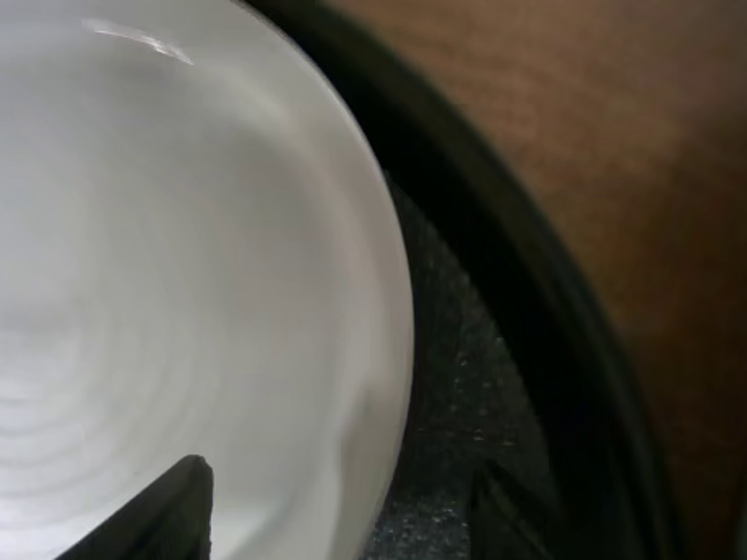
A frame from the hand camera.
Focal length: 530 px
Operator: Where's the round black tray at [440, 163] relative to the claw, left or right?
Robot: right
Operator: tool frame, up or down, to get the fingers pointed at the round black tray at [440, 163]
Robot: up
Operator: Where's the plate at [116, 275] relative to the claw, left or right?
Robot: left
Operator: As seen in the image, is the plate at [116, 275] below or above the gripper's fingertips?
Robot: above
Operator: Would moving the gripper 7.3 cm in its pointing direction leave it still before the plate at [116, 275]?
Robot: no
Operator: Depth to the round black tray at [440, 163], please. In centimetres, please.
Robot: 11.9
